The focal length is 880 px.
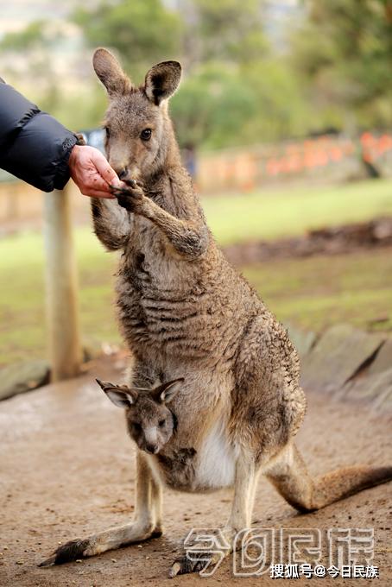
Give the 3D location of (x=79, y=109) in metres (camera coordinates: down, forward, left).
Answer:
(-6.25, 29.89, 3.96)

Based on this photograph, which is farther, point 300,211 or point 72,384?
point 300,211

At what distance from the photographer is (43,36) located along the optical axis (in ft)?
105

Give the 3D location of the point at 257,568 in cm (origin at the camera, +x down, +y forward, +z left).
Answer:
(106, 341, -24)

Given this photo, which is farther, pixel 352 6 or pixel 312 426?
pixel 352 6

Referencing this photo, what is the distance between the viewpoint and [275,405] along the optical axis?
367cm

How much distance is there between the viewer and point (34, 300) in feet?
32.2

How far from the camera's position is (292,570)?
3.34 m

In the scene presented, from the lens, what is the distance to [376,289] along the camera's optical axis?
839 centimetres

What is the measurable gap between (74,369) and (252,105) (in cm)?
2551

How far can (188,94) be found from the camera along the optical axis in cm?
2880

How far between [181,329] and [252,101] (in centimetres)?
2837

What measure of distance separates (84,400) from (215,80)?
85.8 ft

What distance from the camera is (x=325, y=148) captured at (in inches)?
1198

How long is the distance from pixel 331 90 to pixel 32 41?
12353mm

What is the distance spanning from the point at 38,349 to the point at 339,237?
586cm

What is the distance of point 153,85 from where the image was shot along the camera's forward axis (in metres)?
3.70

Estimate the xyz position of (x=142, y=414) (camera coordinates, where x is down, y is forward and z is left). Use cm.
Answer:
(48, 352, 22)

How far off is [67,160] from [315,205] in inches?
615

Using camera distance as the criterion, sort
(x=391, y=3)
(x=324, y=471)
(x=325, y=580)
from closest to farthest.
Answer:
(x=325, y=580), (x=324, y=471), (x=391, y=3)

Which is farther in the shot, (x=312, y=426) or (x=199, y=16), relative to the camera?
(x=199, y=16)

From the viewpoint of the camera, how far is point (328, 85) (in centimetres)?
2495

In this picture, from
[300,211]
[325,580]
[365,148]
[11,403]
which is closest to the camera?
[325,580]
